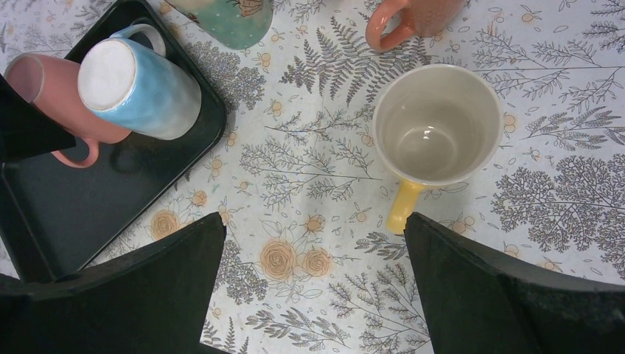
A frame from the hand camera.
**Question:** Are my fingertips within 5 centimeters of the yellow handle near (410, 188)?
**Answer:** No

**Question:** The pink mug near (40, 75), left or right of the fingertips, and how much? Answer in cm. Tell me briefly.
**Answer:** Just about 26.7 centimeters to the left.

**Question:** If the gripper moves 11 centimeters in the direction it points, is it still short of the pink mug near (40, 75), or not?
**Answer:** Yes

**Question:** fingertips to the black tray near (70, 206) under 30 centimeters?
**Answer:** No

